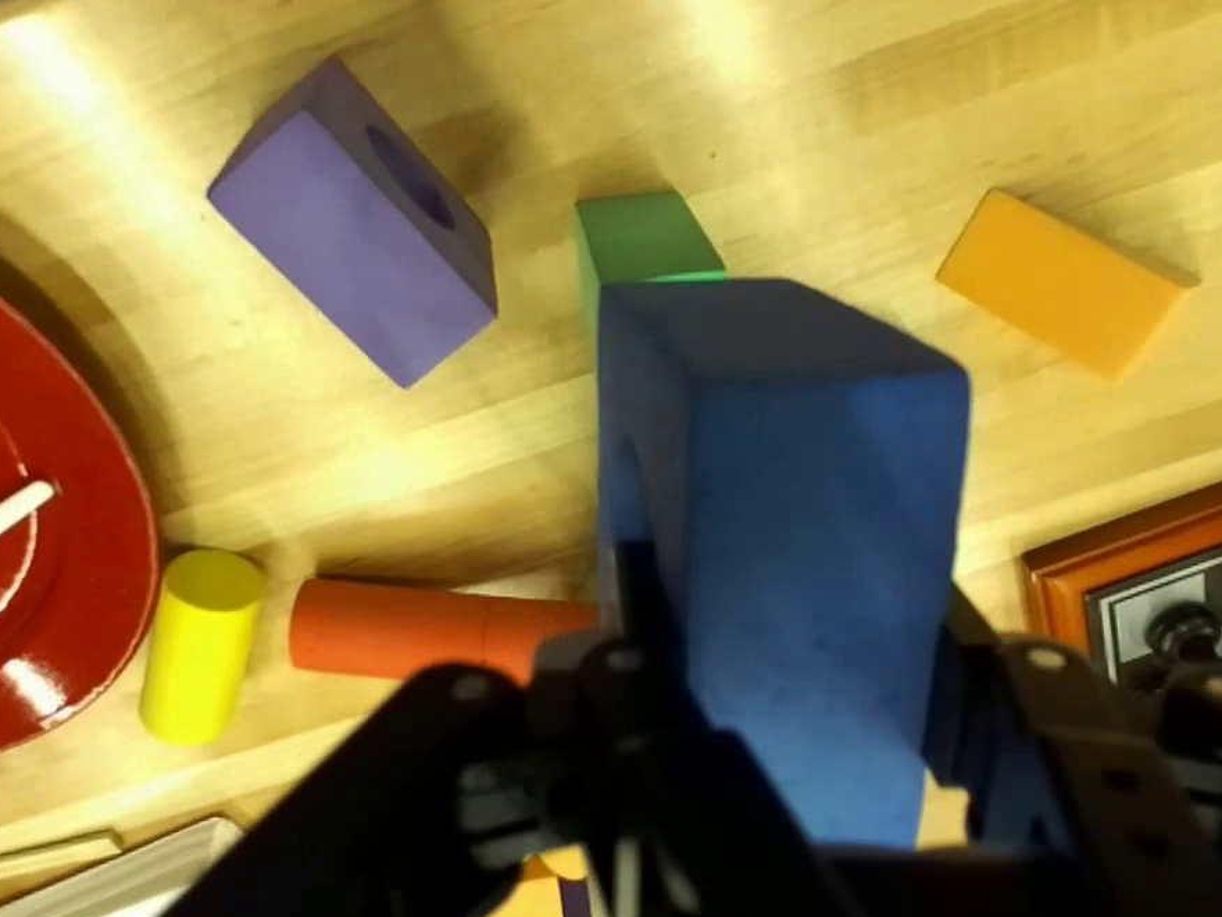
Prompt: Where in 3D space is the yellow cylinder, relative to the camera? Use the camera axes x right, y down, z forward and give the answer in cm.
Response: (-14.6, 3.6, 38.9)

